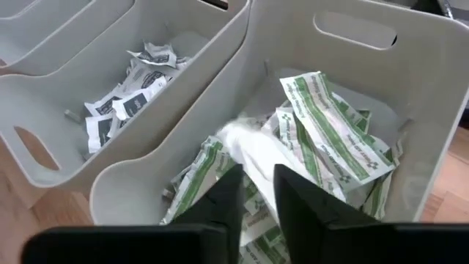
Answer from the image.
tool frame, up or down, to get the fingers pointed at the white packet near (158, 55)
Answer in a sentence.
In the gripper's frame, pointing straight at the white packet near (158, 55) requires the gripper to move up.

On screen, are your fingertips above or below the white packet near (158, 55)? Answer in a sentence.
In the image, the fingertips are below the white packet near (158, 55).

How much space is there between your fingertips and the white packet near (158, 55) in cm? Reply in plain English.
Distance from the fingertips to the white packet near (158, 55): 19.4 cm.

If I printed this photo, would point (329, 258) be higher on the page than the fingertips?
No.

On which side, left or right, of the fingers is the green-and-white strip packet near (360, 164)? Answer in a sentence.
With respect to the fingers, the green-and-white strip packet near (360, 164) is located on the right.

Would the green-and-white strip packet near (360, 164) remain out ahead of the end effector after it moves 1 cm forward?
yes

